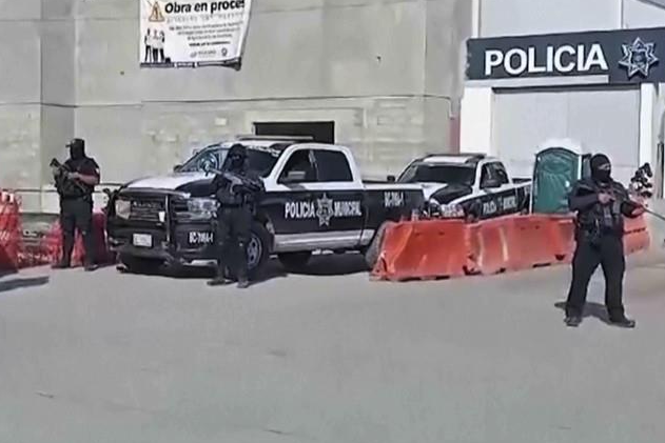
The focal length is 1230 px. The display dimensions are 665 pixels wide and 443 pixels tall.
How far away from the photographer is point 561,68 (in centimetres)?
2738

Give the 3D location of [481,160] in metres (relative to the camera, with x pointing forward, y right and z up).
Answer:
(23.00, 2.77, 1.14)

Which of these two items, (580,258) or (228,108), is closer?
(580,258)

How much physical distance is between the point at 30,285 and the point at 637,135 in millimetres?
15253

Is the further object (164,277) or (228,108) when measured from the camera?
(228,108)

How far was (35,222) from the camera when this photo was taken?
2734 cm

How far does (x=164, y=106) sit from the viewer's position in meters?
34.1

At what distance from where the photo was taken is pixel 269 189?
56.2 ft

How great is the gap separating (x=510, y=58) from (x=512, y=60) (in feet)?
0.25

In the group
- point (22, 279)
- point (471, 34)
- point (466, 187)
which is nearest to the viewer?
point (22, 279)

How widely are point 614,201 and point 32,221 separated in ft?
59.3

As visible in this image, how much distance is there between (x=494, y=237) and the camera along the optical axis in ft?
61.3

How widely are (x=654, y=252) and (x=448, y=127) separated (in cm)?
713

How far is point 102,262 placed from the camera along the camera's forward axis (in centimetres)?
1861

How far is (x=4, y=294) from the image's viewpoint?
49.1 ft

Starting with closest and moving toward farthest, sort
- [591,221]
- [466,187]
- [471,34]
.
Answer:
[591,221]
[466,187]
[471,34]

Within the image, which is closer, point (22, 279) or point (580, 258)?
point (580, 258)

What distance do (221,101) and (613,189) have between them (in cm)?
2117

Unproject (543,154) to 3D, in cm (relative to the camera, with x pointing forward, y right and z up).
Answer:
(2484, 425, 136)

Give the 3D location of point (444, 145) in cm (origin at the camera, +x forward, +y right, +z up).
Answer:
(2951, 268, 182)

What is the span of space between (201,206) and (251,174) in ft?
3.48

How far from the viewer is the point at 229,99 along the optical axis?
107 ft

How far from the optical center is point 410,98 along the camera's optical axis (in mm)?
29067
